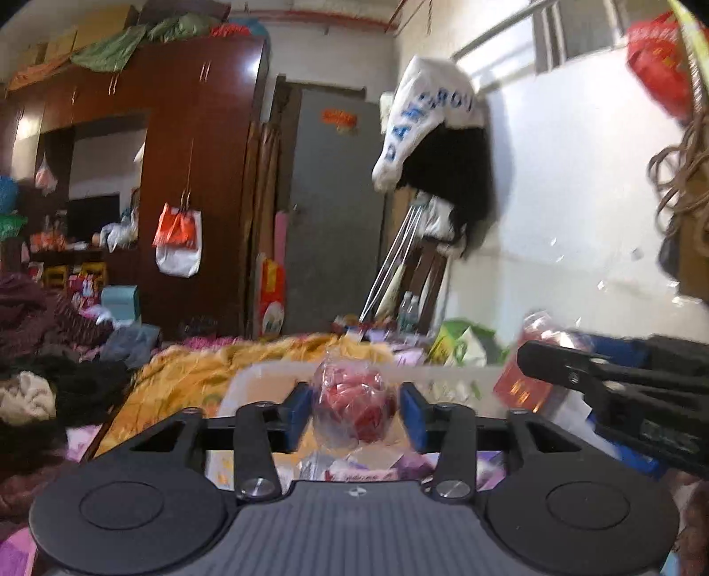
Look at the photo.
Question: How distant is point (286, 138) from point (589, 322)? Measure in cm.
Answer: ~244.8 cm

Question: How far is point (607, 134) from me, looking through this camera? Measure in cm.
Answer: ~58.2 cm

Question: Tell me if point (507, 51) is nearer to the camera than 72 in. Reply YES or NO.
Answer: YES

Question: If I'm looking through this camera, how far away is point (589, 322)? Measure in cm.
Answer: ~71.3 cm

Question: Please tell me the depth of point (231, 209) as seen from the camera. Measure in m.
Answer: ~2.040 m

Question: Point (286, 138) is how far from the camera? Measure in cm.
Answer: ~232.9 cm

